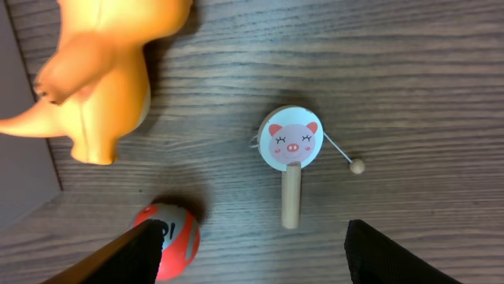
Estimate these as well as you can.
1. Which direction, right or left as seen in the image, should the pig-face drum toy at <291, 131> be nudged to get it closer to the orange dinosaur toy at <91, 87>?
left
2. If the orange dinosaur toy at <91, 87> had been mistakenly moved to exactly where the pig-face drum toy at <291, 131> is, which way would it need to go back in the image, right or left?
left
